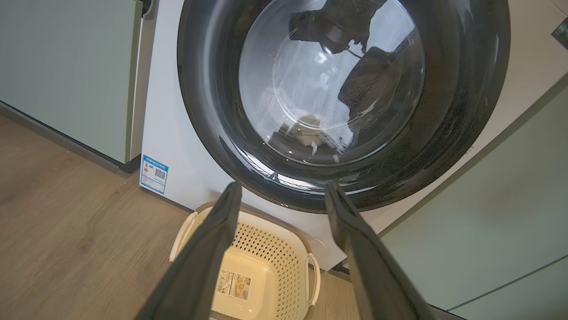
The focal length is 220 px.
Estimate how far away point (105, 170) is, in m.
0.630
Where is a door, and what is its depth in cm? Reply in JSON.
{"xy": [209, 111], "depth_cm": 39.8}
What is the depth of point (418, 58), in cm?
32.1
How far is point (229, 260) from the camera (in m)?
0.566
